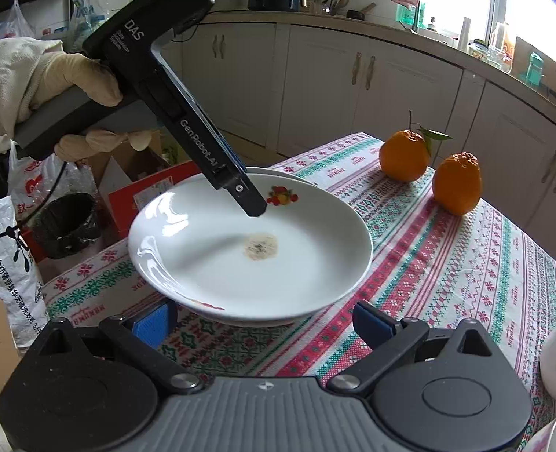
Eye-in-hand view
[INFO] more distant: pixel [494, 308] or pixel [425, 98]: pixel [425, 98]
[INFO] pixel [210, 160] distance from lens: 16 cm
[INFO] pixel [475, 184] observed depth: 30 cm
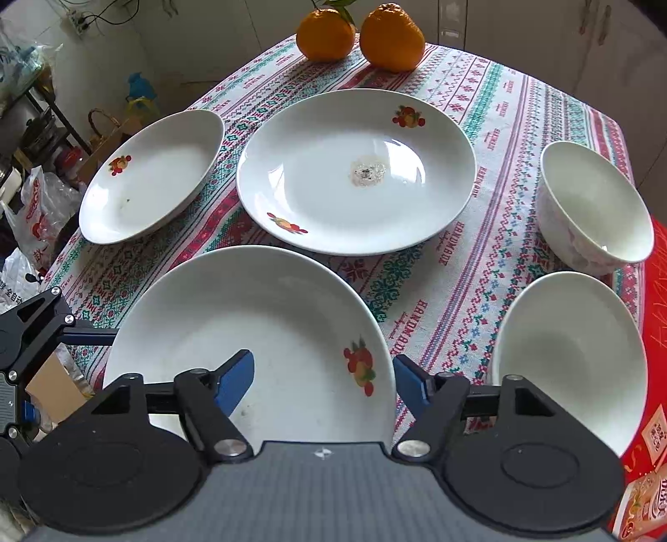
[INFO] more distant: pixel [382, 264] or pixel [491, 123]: pixel [491, 123]
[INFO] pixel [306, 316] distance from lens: 18 cm
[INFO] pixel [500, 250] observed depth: 20 cm
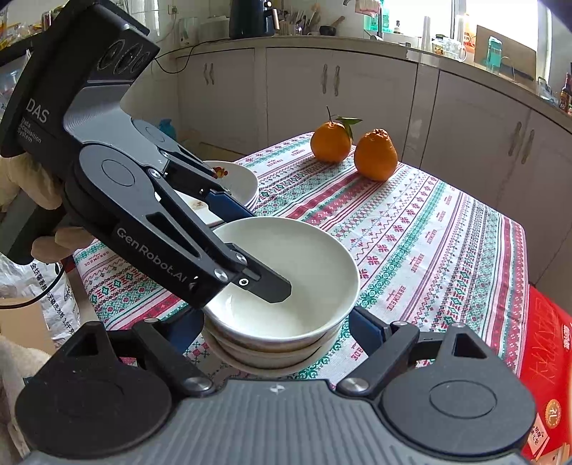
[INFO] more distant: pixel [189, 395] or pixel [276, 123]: pixel [276, 123]
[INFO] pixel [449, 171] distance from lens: 87 cm
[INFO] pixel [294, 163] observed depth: 50 cm
